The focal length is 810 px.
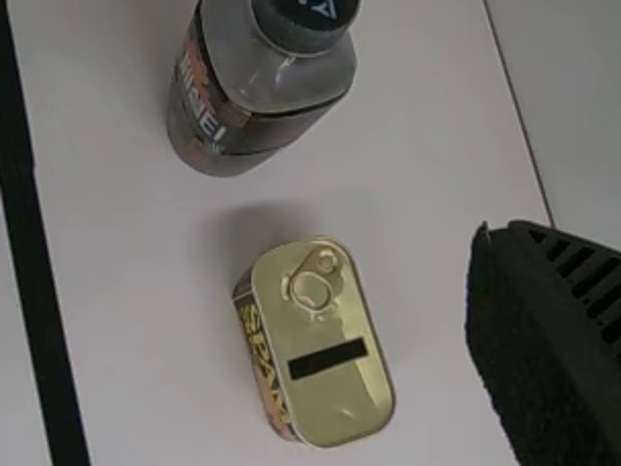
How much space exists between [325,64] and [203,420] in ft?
0.65

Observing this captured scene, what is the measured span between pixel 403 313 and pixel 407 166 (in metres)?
0.09

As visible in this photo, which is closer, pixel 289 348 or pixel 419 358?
pixel 289 348

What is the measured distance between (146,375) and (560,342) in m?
0.35

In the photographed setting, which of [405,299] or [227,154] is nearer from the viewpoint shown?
[227,154]

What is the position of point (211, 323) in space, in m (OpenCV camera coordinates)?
(-0.053, 0.048, 0.430)

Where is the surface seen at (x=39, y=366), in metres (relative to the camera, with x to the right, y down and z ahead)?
(-0.136, 0.067, 0.397)

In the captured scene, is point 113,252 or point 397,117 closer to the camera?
point 113,252

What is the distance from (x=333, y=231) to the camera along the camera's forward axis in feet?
1.52

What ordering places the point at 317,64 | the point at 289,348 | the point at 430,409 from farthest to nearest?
the point at 430,409 > the point at 289,348 > the point at 317,64

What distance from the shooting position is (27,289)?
402mm

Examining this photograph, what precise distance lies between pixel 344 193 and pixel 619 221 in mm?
157

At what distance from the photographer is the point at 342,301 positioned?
16.02 inches

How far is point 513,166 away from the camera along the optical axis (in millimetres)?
514

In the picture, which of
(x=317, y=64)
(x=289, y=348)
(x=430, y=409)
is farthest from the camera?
(x=430, y=409)

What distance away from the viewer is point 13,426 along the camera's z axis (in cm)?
38.7

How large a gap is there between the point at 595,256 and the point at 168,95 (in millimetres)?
377

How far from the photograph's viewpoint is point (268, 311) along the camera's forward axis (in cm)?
39.4

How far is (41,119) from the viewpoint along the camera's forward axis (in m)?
0.42

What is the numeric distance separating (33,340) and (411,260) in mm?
216

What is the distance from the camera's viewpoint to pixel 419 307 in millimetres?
472

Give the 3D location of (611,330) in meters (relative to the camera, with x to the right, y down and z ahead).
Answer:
(0.032, 0.010, 0.088)

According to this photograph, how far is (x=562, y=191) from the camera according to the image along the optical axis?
0.51m
